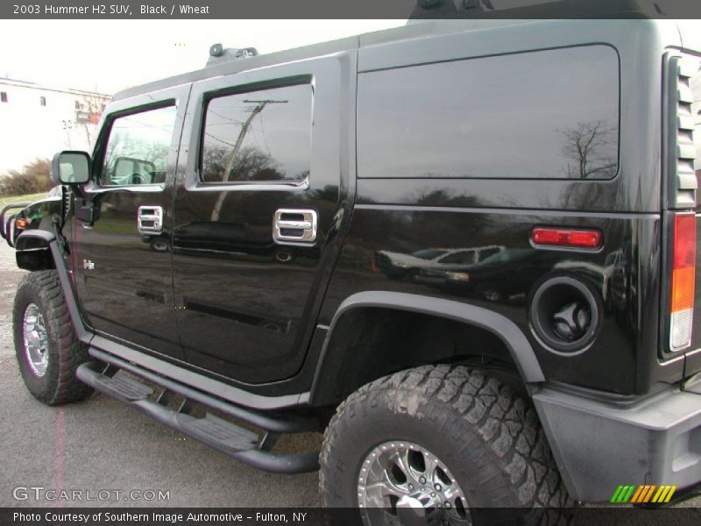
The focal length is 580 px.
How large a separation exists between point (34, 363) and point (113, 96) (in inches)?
82.8

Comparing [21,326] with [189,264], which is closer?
[189,264]

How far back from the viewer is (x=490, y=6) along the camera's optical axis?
8.71ft

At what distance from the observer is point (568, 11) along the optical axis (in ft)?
5.86

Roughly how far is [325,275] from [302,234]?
21 cm

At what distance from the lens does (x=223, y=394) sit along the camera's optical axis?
283 cm

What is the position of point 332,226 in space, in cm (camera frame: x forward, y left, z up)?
(229, 7, 14)

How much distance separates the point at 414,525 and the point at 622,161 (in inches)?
55.1

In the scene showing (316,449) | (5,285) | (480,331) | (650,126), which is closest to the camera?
(650,126)

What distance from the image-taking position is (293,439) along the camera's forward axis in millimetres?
3631

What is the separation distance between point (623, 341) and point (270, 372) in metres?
1.56

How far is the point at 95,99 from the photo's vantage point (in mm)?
41156

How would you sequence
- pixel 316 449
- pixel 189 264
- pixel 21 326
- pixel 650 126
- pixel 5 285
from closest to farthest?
pixel 650 126 → pixel 189 264 → pixel 316 449 → pixel 21 326 → pixel 5 285

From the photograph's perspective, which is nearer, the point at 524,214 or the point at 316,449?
the point at 524,214

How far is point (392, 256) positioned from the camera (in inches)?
82.7

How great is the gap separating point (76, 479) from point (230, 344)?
1.31 m

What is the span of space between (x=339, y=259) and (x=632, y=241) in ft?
3.45

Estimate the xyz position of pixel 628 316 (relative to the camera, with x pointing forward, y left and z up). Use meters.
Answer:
(1.64, -0.79, -0.15)

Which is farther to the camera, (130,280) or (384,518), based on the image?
(130,280)

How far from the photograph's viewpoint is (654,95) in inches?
64.2

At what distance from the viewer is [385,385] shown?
7.02 ft

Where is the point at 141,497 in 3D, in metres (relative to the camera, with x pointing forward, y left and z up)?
(3.04, 1.10, -1.24)

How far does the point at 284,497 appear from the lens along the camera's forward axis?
3.04 meters
